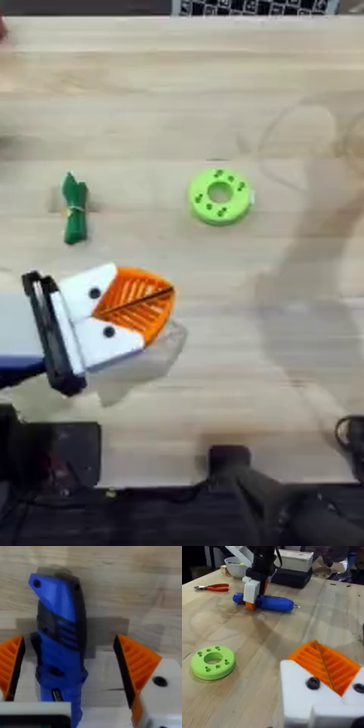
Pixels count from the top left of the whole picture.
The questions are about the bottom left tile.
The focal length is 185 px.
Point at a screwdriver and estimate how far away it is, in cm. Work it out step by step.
Pixel: (57, 642)
Opposite edges: (33, 648), (86, 646)
Apparent size = √((86 - 33)² + (648 - 646)²) = 53 px
True size ≈ 5.1 cm
Distance from the camera = focal length · true size / apparent size = 185 · 5.1 / 53 = 17.8 cm
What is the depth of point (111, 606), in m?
0.198
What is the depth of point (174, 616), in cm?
20.7
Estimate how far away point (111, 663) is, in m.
0.230
